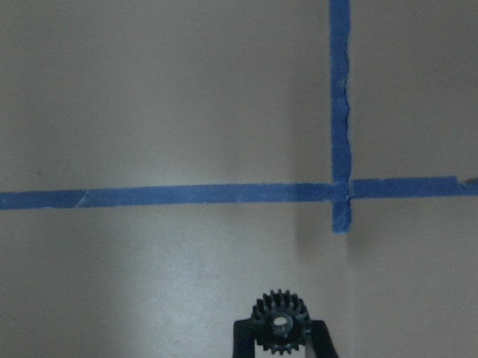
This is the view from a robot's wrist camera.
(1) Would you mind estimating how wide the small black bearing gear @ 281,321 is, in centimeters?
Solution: Probably around 2 centimeters.
